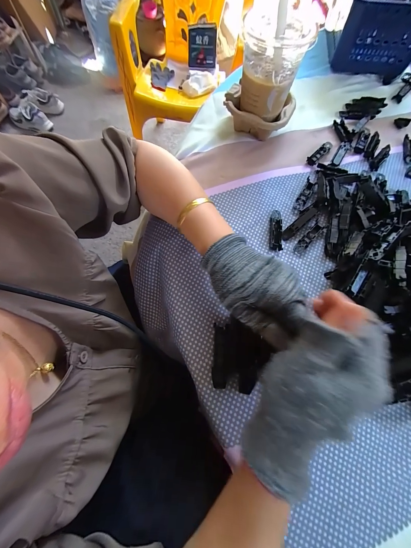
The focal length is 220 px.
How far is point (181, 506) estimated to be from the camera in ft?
0.828

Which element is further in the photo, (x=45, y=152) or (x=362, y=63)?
(x=362, y=63)

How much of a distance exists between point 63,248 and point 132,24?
157.3 cm

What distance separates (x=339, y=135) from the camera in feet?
1.273

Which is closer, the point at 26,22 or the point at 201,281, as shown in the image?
the point at 201,281

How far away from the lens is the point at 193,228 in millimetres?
240

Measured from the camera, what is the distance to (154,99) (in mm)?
1055

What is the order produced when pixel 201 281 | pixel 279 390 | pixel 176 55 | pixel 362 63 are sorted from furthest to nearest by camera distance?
pixel 176 55 > pixel 362 63 > pixel 201 281 > pixel 279 390

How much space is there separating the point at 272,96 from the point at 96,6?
1.960 m

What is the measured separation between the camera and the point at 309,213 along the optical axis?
31.3cm

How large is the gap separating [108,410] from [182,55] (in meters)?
1.652

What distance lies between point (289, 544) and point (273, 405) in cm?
18.0

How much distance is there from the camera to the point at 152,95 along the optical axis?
3.509ft

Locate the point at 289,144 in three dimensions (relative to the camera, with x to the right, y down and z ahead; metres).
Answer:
(0.144, -0.222, 0.371)

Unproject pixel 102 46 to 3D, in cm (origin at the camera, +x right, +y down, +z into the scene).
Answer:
(-74.1, -163.7, 156.4)

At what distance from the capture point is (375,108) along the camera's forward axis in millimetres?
415

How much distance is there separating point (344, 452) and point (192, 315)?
218mm

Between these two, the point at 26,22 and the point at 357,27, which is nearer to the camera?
the point at 357,27

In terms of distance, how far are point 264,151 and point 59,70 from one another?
7.909 ft

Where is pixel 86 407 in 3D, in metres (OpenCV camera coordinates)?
(-0.125, 0.141, 0.229)

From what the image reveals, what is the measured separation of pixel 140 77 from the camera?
3.481ft

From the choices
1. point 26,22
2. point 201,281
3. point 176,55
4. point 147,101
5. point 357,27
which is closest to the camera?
point 201,281

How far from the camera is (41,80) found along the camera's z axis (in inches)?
63.60
